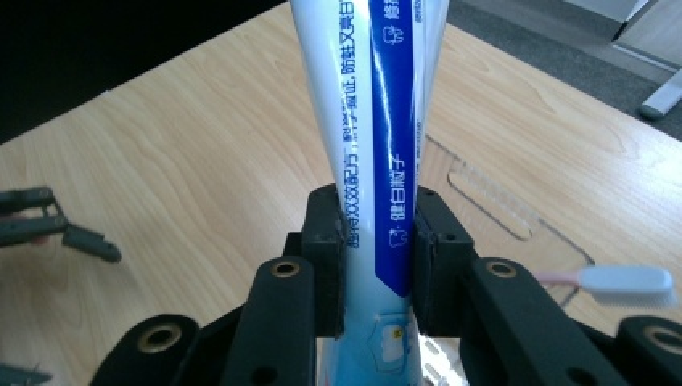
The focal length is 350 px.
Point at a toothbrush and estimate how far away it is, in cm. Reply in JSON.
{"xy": [628, 283], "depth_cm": 13.5}
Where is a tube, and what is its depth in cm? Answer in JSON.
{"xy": [378, 121], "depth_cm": 7.6}
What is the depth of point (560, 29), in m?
1.36
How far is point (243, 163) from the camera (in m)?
0.35
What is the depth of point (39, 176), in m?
0.36
